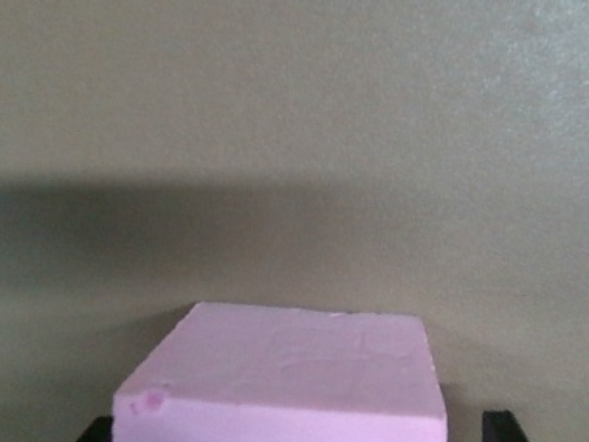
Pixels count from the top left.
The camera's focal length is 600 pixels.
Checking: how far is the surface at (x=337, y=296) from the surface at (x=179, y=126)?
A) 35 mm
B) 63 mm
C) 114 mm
B
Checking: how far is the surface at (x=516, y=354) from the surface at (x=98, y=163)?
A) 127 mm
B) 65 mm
A
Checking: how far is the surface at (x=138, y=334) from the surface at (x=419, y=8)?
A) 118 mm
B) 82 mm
A
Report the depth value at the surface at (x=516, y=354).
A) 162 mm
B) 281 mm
A
